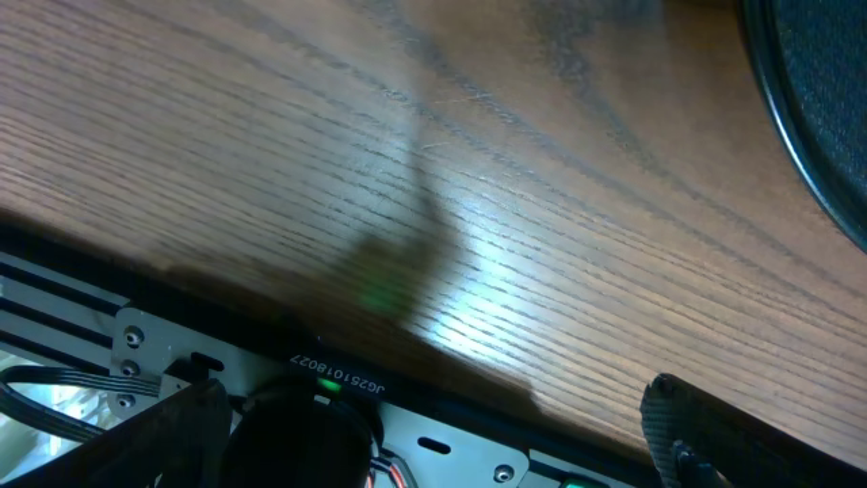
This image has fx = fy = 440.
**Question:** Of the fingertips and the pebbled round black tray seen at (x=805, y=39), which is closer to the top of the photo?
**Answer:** the pebbled round black tray seen at (x=805, y=39)

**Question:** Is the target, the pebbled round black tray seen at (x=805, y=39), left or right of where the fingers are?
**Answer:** right

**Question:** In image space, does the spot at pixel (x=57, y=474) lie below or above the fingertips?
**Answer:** below

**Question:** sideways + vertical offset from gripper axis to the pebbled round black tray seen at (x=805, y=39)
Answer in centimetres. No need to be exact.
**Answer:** right: 13 centimetres, up: 7 centimetres

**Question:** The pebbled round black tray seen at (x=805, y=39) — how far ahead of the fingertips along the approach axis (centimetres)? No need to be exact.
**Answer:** 10 centimetres

